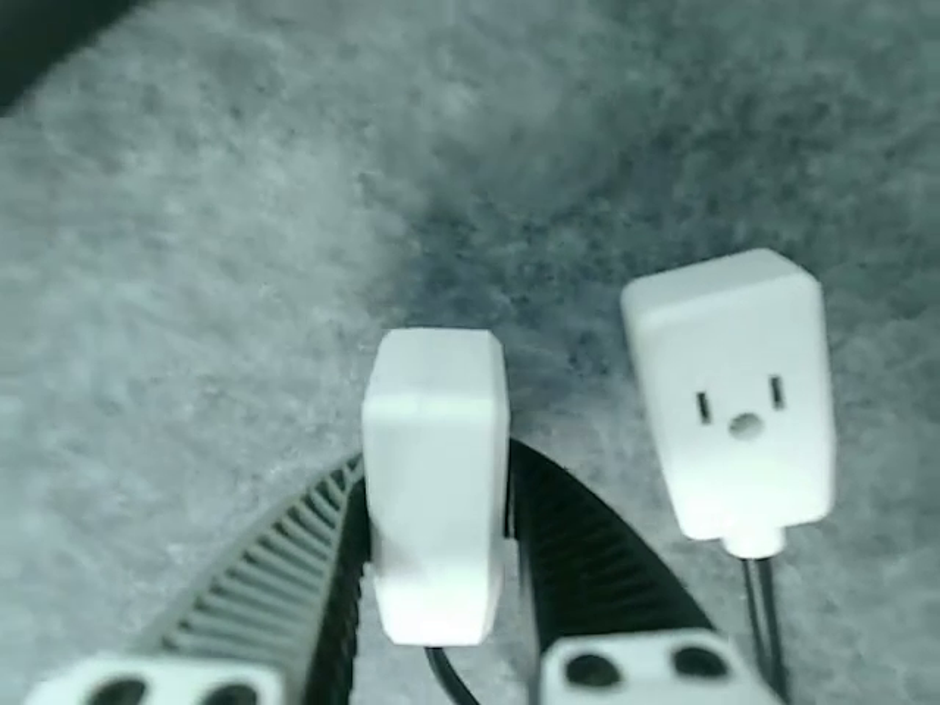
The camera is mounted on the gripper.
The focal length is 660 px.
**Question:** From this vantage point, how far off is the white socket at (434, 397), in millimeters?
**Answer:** Looks like 102 mm.

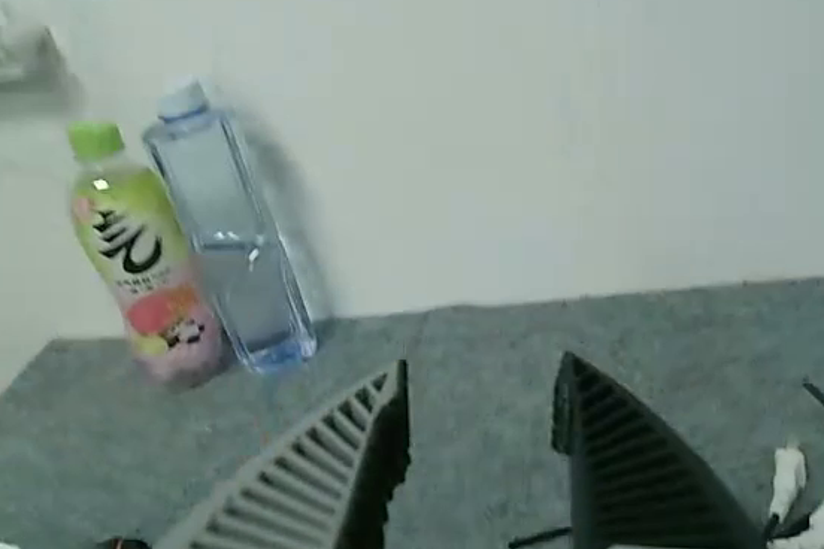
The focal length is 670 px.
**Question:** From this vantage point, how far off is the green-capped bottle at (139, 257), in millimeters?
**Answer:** Looks like 481 mm.

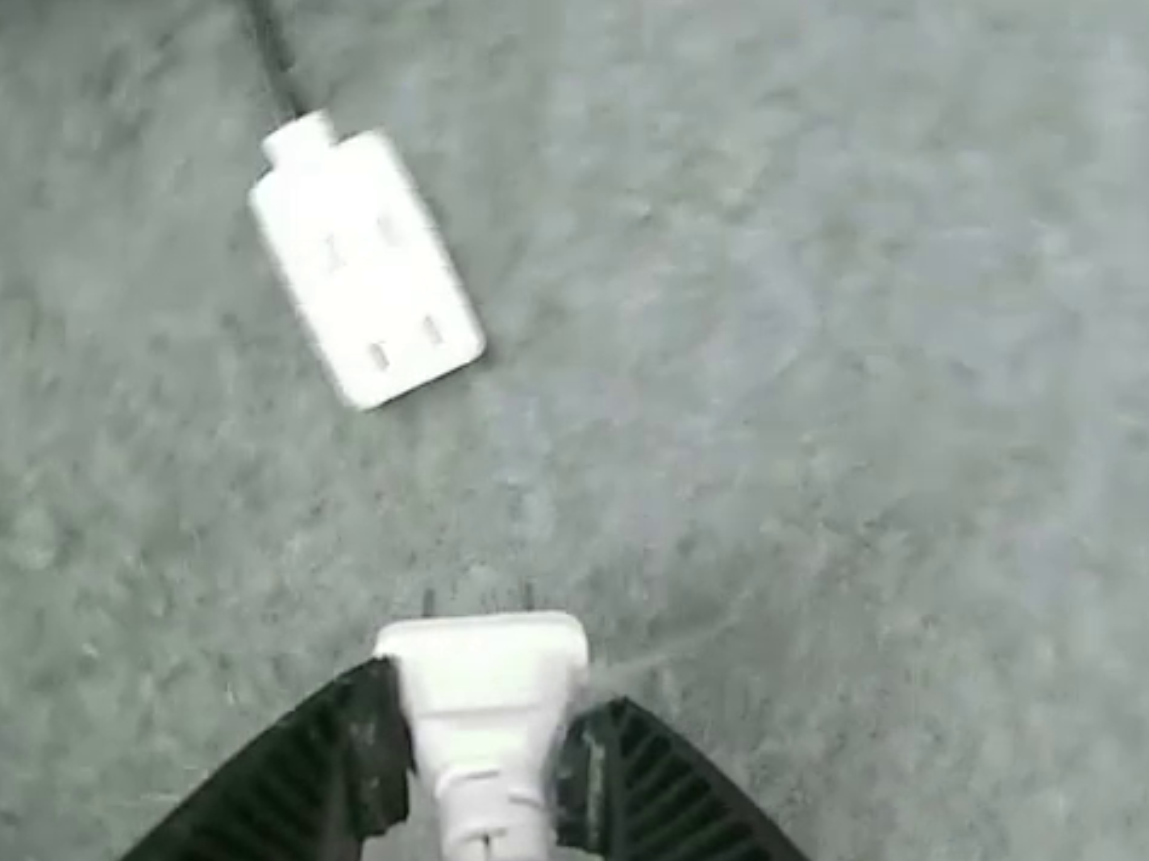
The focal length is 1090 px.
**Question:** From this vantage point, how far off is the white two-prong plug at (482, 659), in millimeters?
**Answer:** Looks like 129 mm.

